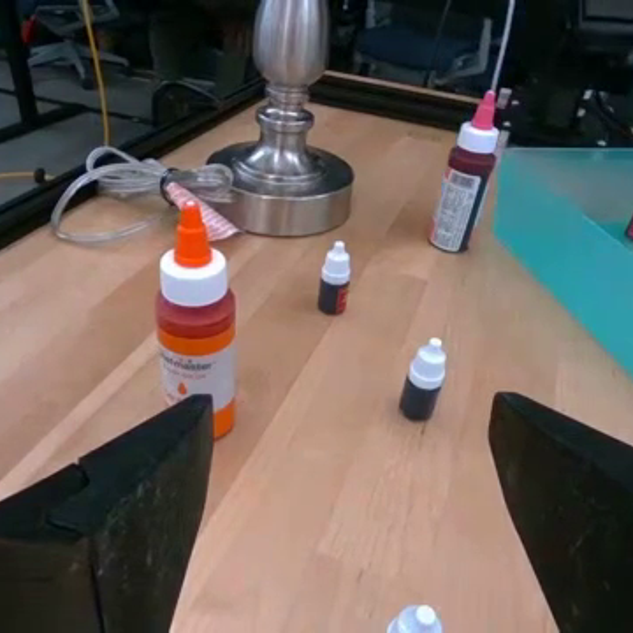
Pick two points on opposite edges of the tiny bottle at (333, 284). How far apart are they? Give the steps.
Physical size ≈ 4.9 cm
Opposite edges: (330, 314), (339, 241)
Size in pixels = √((339 − 330)² + (314 − 241)²) = 74 px
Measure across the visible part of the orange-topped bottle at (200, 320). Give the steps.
Physical size ≈ 3.3 cm
Opposite edges: (157, 320), (234, 320)
Size in pixels = 234 − 157 = 77 px
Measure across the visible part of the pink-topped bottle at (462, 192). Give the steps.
Physical size ≈ 11.9 cm
Opposite edges: (447, 249), (491, 92)
Size in pixels = √((491 − 447)² + (249 − 92)²) = 163 px
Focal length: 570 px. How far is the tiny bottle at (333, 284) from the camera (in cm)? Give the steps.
Depth = focal length × physical size / size in pixels = 570 × 4.9 / 74 = 37.7 cm
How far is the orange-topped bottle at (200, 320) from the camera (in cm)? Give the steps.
Depth = focal length × physical size / size in pixels = 570 × 3.3 / 77 = 24.4 cm
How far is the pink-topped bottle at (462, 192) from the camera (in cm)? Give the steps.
Depth = focal length × physical size / size in pixels = 570 × 11.9 / 163 = 41.6 cm
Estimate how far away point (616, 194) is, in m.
0.52
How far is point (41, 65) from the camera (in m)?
3.55
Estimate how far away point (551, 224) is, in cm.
40.9
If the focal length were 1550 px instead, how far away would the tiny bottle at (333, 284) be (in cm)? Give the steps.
Depth = focal length × physical size / size in pixels = 1550 × 4.9 / 74 = 102.6 cm
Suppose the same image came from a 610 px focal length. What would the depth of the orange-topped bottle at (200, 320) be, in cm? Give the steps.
Depth = focal length × physical size / size in pixels = 610 × 3.3 / 77 = 26.1 cm
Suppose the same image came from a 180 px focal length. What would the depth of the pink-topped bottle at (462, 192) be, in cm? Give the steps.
Depth = focal length × physical size / size in pixels = 180 × 11.9 / 163 = 13.1 cm
